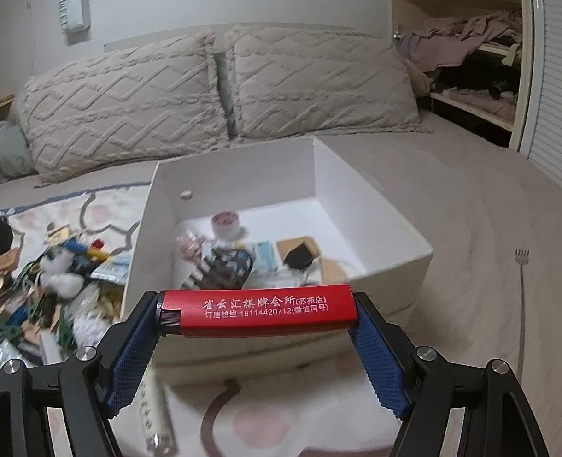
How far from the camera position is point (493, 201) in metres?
0.51

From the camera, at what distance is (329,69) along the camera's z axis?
2.611 ft

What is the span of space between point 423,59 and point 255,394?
52.63 inches

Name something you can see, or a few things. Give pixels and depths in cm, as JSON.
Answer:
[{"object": "clutter", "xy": [24, 296], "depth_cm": 28.0}, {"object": "box", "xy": [392, 268], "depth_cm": 20.8}, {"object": "red lighter", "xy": [259, 308], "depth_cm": 9.7}]

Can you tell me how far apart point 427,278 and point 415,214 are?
165 millimetres

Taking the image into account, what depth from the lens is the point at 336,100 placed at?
818 millimetres

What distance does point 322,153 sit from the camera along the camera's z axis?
42.6cm

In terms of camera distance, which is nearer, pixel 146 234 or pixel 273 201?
pixel 146 234

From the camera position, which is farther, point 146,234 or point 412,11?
point 412,11

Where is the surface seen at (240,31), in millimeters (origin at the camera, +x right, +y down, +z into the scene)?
(-112, -607, 720)

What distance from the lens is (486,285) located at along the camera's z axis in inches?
12.97

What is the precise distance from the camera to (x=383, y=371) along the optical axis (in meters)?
0.07

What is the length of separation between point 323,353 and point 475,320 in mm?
210

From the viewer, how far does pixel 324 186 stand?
451 millimetres

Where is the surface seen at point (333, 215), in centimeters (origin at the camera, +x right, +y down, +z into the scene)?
(8.2, -2.1, 44.1)

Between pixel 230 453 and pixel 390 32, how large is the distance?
1632 mm

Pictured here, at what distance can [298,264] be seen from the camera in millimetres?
356

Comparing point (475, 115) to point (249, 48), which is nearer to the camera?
point (249, 48)
